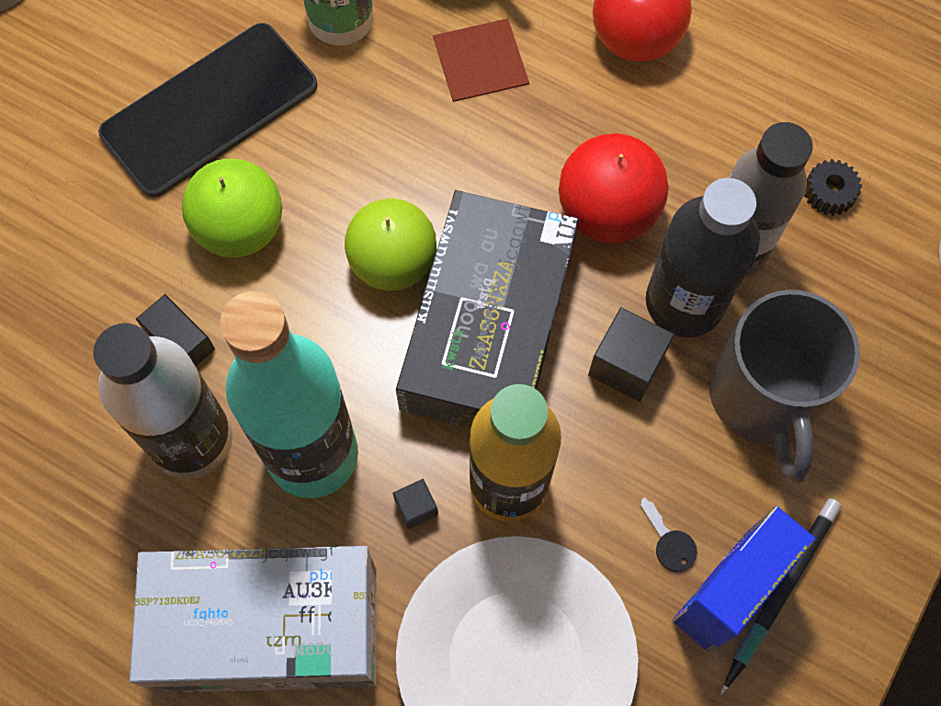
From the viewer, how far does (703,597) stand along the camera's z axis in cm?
65.5

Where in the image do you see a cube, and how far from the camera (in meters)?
[415,504], 0.737 meters

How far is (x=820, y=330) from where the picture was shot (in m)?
0.75

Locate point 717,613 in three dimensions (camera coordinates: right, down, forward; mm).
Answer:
(136, 143, 652)

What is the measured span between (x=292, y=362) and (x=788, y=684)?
36.9 centimetres

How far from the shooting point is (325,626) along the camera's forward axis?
656 millimetres

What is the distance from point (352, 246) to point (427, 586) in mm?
224

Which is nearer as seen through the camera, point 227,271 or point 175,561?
point 175,561

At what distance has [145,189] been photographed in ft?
2.72

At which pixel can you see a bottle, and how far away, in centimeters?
(287, 399), 60.8 centimeters

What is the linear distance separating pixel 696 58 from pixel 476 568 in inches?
16.27

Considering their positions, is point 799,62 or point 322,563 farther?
point 799,62

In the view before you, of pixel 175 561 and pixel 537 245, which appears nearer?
pixel 175 561

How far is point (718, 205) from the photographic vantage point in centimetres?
67.2

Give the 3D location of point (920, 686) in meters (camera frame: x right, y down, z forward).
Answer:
(0.491, 0.363, 1.291)

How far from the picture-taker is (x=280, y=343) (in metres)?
0.56

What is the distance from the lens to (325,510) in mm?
757

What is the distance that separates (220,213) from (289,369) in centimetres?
21.5

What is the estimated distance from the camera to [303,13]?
34.99 inches
